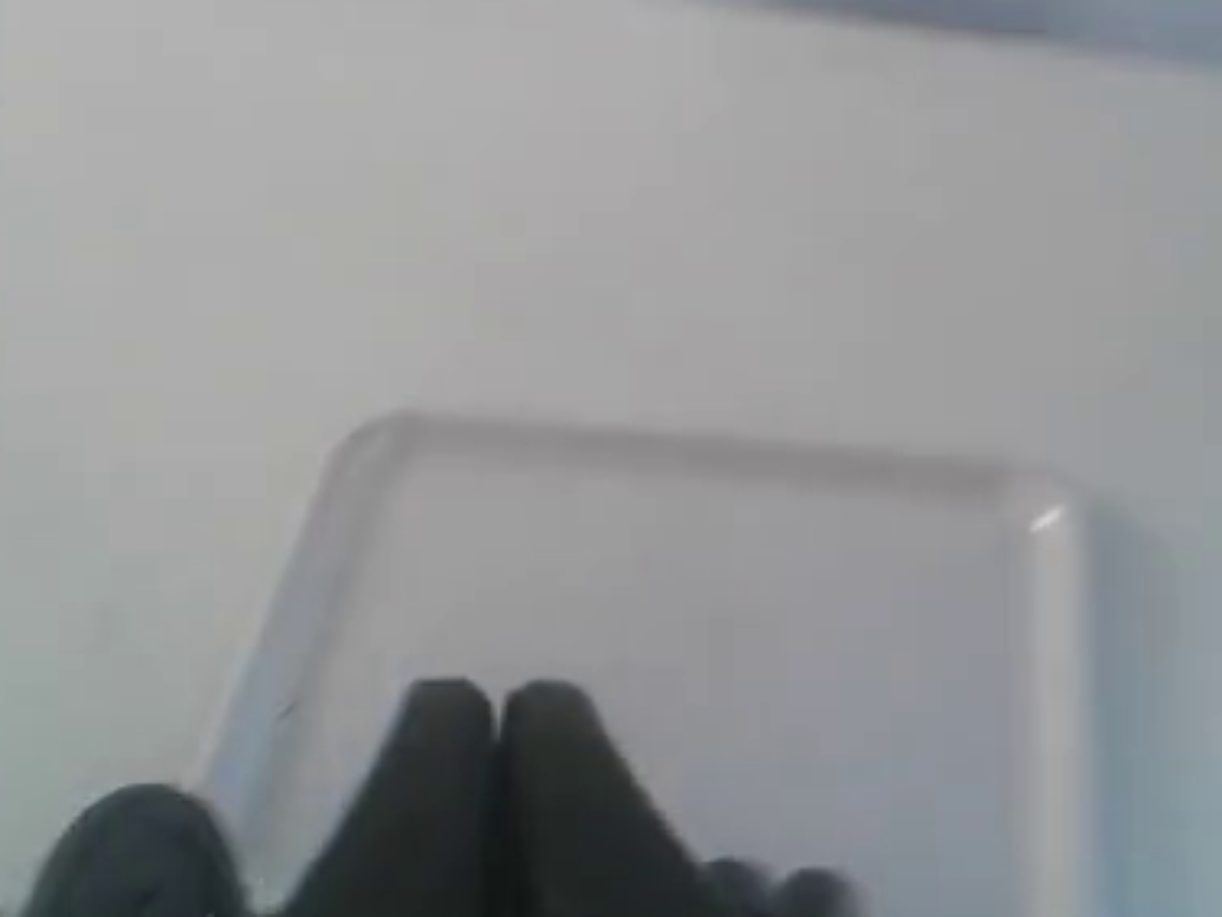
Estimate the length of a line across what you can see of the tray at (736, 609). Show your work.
True span: about 26.6 cm
Edge pixels: (263, 621), (1095, 768)
Span in pixels = sqrt((1095 - 263)^2 + (768 - 621)^2) = 845 px
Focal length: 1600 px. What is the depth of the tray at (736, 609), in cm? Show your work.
Depth = focal length * true span / span in pixels = 1600 * 26.6 / 845 = 50.4 cm
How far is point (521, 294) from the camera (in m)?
0.645
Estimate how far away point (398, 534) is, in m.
0.566
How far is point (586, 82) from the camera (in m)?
0.739
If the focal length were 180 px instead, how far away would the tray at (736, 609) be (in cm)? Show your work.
Depth = focal length * true span / span in pixels = 180 * 26.6 / 845 = 5.7 cm
